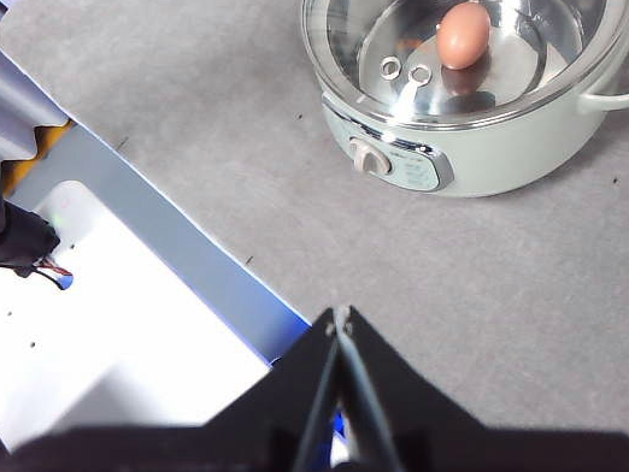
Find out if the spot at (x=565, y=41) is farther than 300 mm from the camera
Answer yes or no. Yes.
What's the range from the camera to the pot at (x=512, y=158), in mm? Around 388 mm.
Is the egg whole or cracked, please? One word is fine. Whole
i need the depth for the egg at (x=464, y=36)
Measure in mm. Around 429 mm.
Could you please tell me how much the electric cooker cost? Sorry, I can't tell.
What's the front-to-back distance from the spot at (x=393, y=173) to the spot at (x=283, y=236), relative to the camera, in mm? Around 94 mm.
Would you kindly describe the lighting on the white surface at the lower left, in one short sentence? It is very bright and looks overexposed.
